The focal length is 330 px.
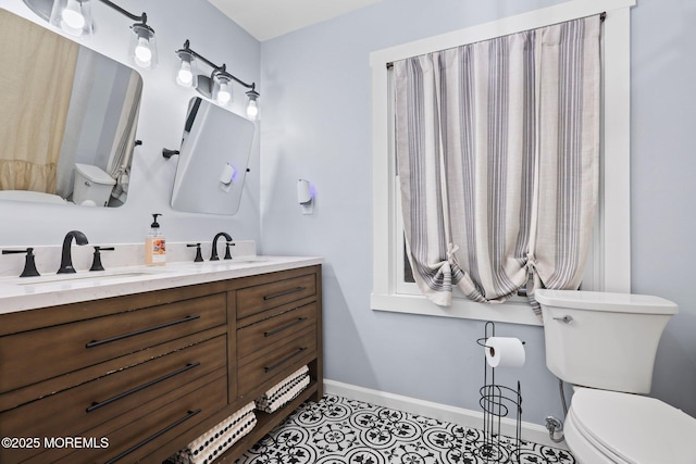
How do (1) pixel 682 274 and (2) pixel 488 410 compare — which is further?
(2) pixel 488 410

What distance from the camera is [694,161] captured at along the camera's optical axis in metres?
1.43

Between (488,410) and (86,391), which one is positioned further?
(488,410)

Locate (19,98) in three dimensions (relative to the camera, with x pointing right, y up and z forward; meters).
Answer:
(-1.27, 0.52, 1.27)

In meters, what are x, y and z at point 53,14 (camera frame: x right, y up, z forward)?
(-1.17, 0.87, 1.31)

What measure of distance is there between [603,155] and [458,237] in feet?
2.52

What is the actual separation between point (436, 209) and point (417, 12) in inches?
47.0

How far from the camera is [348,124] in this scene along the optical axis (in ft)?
7.13

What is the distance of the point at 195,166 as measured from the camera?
199 centimetres

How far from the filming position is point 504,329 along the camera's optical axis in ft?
5.75

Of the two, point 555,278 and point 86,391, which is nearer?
point 86,391

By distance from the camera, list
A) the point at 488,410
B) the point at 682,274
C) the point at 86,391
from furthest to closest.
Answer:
the point at 488,410 → the point at 682,274 → the point at 86,391

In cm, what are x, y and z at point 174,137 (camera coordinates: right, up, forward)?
(-100, 55, 190)

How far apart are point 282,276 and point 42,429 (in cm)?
106

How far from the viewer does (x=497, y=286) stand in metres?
1.73

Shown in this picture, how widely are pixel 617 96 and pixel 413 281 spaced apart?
1.37 m

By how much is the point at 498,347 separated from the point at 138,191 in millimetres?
1881

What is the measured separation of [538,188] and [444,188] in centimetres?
46

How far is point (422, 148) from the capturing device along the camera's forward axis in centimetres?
193

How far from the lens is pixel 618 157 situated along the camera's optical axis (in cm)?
153

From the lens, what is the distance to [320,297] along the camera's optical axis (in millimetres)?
2166

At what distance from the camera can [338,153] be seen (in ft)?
7.23

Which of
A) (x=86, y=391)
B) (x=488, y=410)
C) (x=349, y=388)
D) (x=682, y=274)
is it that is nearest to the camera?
(x=86, y=391)
